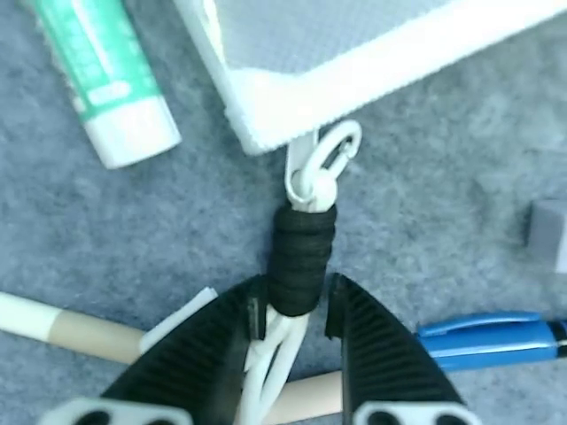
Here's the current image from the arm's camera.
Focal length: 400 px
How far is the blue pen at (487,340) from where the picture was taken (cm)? 11.8 centimeters
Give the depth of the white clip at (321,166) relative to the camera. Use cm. 11.0 centimeters
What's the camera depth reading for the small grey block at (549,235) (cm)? 10.5 centimeters
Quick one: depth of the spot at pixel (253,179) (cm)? 11.1 centimeters
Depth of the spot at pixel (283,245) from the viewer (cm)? 10.9 centimeters
